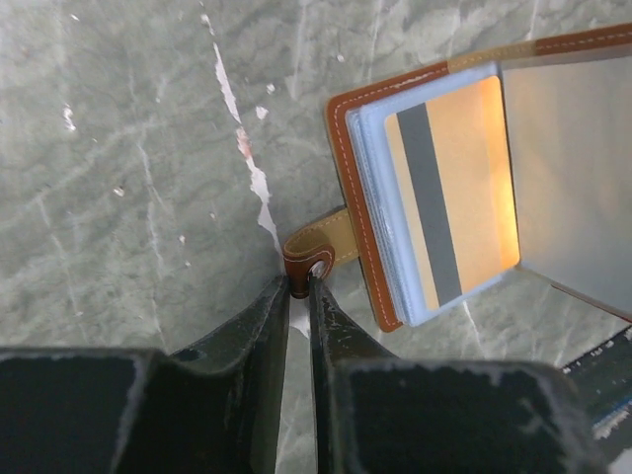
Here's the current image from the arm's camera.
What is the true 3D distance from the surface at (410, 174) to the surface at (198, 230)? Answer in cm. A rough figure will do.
8 cm
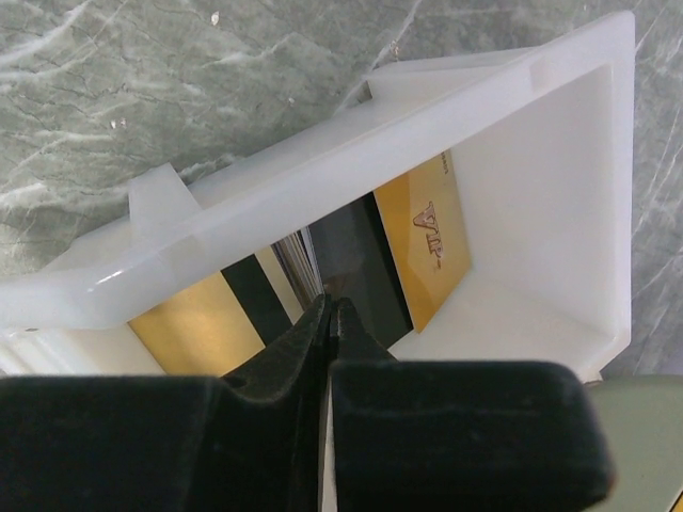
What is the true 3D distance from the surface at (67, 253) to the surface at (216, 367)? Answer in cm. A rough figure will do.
6 cm
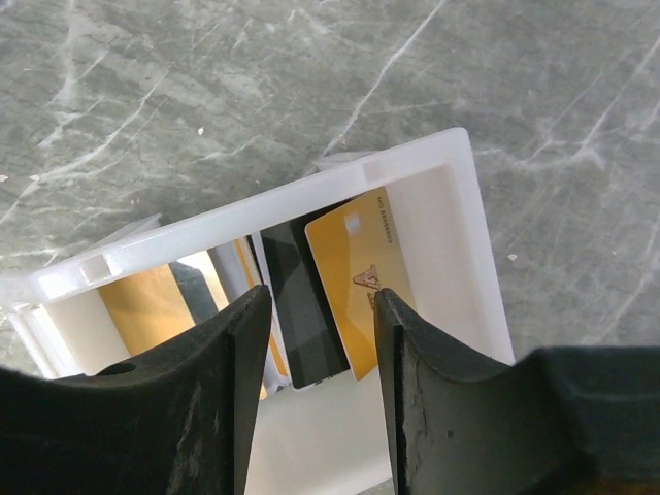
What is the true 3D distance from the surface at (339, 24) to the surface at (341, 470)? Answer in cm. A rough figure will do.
20 cm
